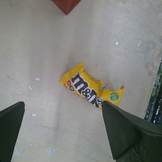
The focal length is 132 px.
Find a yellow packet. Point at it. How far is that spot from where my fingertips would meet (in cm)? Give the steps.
Where the fingertips would meet: pixel (63, 104), depth ≈ 14.8 cm
Yellow packet: pixel (90, 88), depth ≈ 21.7 cm
Forward = object depth - fingertip depth = 21.7 - 14.8 = 6.9 cm
Right of the fingertips ≈ 4.2 cm
Down from the fingertips ≈ -1.4 cm
Straight-line distance = √(forward² + right² + down²) = √(6.9² + 4.2² + (-1.4)²) = 8.2 cm
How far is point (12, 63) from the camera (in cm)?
24.2
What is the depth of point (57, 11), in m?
0.235
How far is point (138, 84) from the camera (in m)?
0.264
